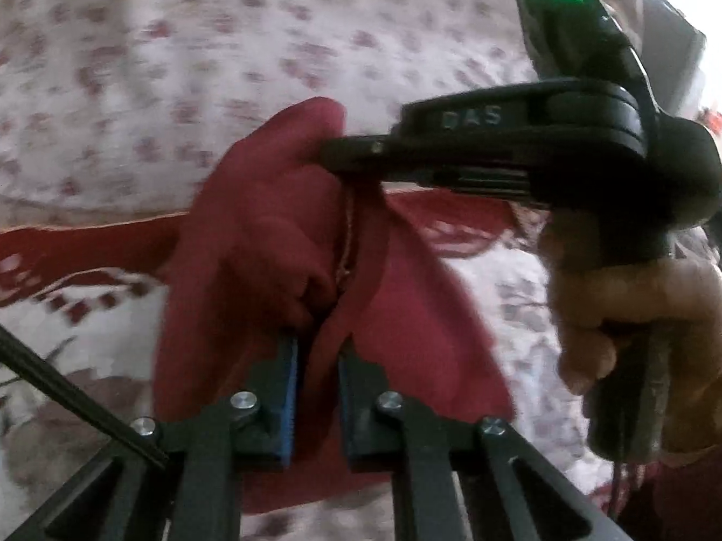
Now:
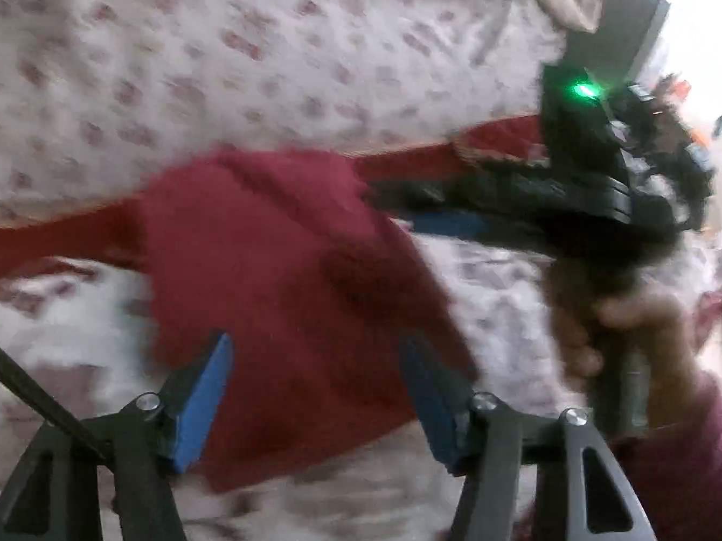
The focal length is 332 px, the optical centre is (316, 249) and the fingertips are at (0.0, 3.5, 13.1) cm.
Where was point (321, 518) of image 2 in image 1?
out of view
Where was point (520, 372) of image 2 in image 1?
[553, 413]
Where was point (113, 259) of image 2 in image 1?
[153, 270]
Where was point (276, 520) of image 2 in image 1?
out of view
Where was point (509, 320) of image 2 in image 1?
[545, 360]
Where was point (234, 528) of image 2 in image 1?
out of view
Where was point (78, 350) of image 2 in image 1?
[110, 357]
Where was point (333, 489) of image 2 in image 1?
[366, 516]
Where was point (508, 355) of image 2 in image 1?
[540, 394]
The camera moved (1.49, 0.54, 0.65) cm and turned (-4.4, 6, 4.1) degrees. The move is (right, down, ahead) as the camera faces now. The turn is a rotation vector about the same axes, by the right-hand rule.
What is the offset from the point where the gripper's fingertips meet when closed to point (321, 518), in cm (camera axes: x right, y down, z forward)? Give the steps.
Match in image 1: out of view, so can't triangulate
Depth by eye: about 15.5 cm
Right of the camera: about 0.3 cm
Down from the camera: about 16.6 cm
Offset = (right, down, depth) - fingertips = (0.3, 16.6, 15.5) - (0.0, 3.5, 13.1) = (0.3, 13.1, 2.4) cm
Between the fingers? no
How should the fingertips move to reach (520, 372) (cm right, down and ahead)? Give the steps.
Match in image 1: (553, 413)
Lens distortion: too large to triangulate
Depth by eye: about 22.6 cm
Right of the camera: about 17.1 cm
Down from the camera: about 10.4 cm
Offset = (right, down, depth) - fingertips = (17.1, 10.4, 22.6) - (0.0, 3.5, 13.1) = (17.1, 6.9, 9.5) cm
Between the fingers? no
